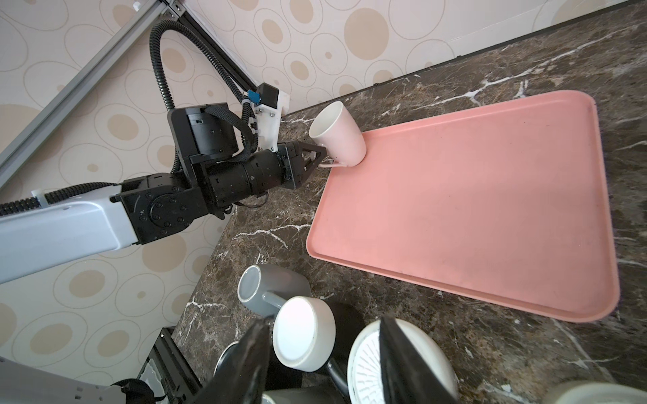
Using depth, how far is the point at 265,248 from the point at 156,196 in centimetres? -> 30.2 cm.
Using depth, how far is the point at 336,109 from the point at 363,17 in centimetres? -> 22.0 cm.
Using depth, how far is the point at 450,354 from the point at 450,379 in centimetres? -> 6.7 cm.
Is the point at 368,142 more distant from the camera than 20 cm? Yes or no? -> Yes.
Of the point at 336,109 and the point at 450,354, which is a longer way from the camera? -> The point at 336,109.
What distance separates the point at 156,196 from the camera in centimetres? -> 24.9 cm.
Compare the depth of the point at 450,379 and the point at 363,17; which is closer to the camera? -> The point at 450,379.
